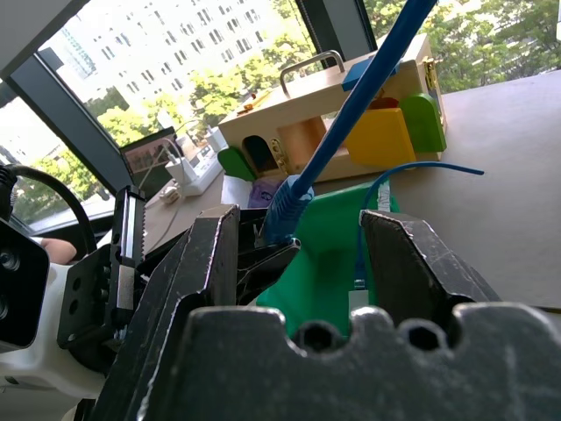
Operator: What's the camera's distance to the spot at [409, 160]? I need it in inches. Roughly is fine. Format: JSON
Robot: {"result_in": 17}
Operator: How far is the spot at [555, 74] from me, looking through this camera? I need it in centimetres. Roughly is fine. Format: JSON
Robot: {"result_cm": 49}
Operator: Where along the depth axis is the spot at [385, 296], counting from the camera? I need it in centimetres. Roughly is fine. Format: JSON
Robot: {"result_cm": 9}
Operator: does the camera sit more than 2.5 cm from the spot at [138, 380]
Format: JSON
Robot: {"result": true}
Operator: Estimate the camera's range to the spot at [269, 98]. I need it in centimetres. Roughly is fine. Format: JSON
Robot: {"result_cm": 54}
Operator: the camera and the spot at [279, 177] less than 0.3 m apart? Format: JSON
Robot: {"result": false}
